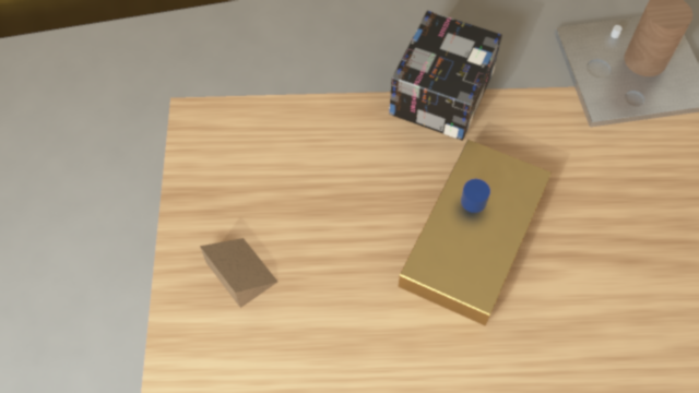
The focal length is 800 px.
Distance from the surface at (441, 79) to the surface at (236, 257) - 241 millimeters
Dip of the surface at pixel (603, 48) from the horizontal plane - 0°
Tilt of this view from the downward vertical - 29°
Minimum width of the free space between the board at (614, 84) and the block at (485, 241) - 82 millimeters
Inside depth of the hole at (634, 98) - 4 millimeters
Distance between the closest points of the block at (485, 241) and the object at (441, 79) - 14 millimeters
